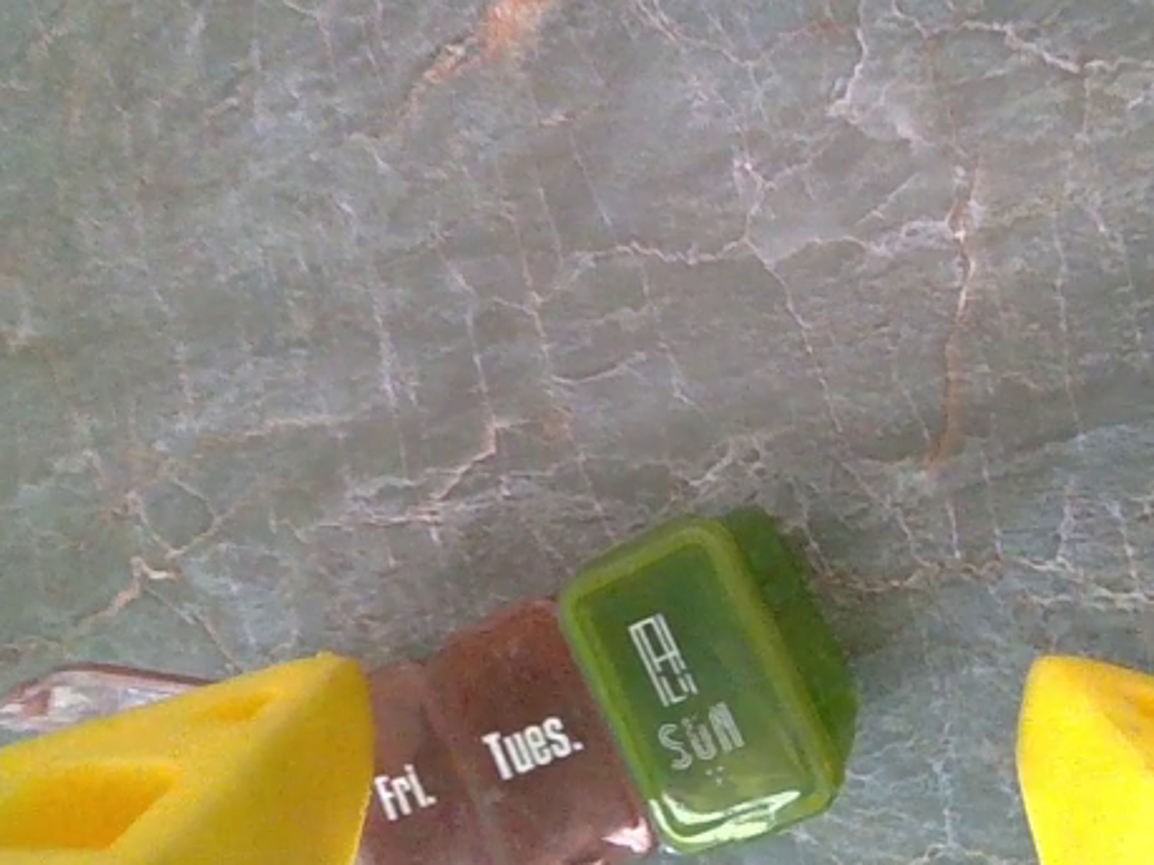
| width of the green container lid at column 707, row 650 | 0.033 meters. |
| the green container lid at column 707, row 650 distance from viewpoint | 0.129 meters. |
